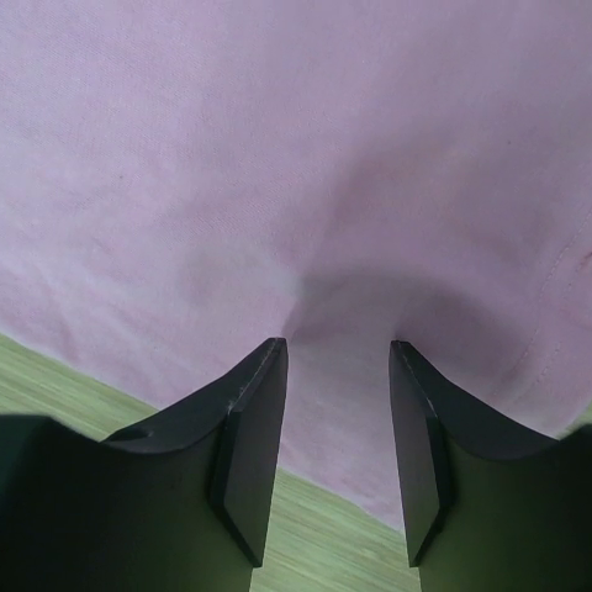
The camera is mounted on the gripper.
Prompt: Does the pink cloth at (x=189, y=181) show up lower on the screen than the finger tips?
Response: No.

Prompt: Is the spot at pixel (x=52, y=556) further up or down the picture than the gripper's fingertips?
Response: In the picture, the spot at pixel (x=52, y=556) appears further down.

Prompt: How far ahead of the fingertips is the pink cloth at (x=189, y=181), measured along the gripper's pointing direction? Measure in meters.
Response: The pink cloth at (x=189, y=181) is 0.042m ahead.

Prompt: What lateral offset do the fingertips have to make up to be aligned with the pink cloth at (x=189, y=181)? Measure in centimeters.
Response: Close to 4.6cm left.

